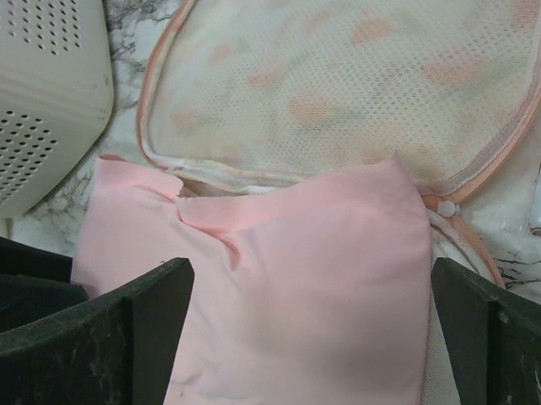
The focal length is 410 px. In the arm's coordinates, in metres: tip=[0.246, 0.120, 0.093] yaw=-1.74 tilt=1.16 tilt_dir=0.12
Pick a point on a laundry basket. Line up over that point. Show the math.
Laundry basket: pixel (18, 65)
Spot straight below the gripper: (365, 270)
Gap right in the picture ≈ -0.269 m
Gap up in the picture ≈ 0.168 m
Picture right, in the arm's axes = (cos(yaw), sin(yaw)) = (cos(-1.74), sin(-1.74)) = (-0.168, -0.986)
Picture up, in the arm's axes = (-sin(yaw), cos(yaw)) = (0.986, -0.168)
Move = gap right * picture right + gap up * picture up = -0.269 * (-0.168, -0.986) + 0.168 * (0.986, -0.168) = (0.211, 0.237) m
Target = tip + move = (0.246, 0.120) + (0.211, 0.237) = (0.457, 0.357) m
Length of the move = sqrt(0.211^2 + 0.237^2) = 0.317 m
Lined up before moving (within 0.02 m)? 0.317 >= 0.02, so no
